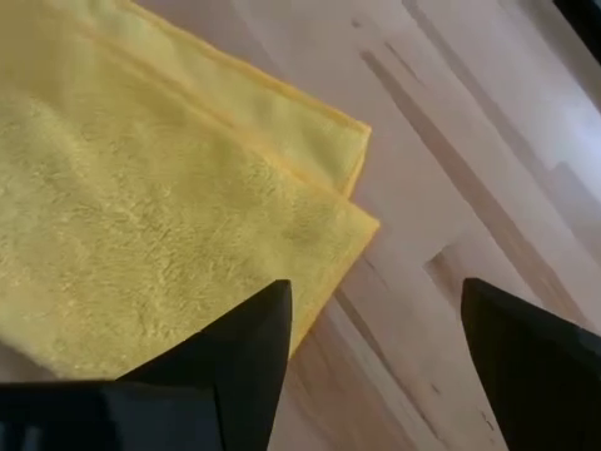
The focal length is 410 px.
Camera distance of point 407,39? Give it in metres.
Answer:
0.214 m
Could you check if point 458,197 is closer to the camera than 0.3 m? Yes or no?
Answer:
yes
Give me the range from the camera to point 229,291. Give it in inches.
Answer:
7.1 in
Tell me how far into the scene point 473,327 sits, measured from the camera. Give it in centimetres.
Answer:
9.3 cm
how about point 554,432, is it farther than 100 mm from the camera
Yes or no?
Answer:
no
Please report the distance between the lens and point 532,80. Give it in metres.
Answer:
0.221 m
